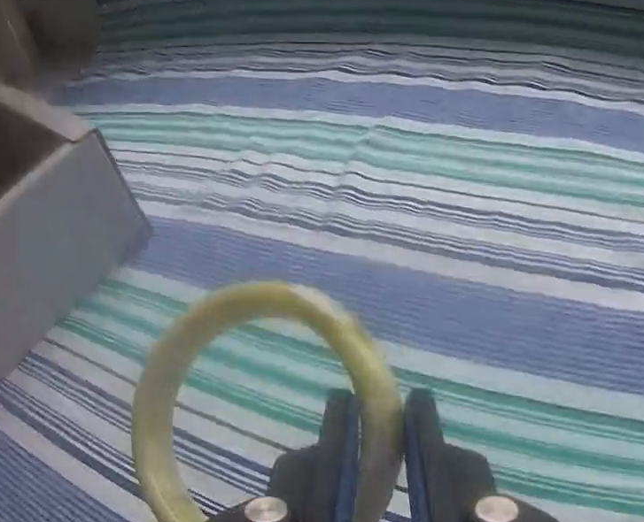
How far does the camera sit from the spot at (306, 422)?
approx. 28.6 cm
What is the distance between the camera and the spot at (322, 255)?
approx. 36.5 cm
Not the pixel distance, the real one: how far is the spot at (306, 422) from the spot at (608, 185)?
approx. 26.1 cm
Tell me the distance from the viewpoint to the spot at (630, 389).
approx. 24.9 cm
What's the z-distance of the spot at (541, 265) from the camera?
approx. 31.7 cm
How far from the camera would you say the spot at (326, 197) is?
approx. 40.1 cm
Depth to the spot at (608, 185), please.
approx. 34.7 cm
What's the range from the camera to the spot at (34, 211)?
approx. 33.3 cm
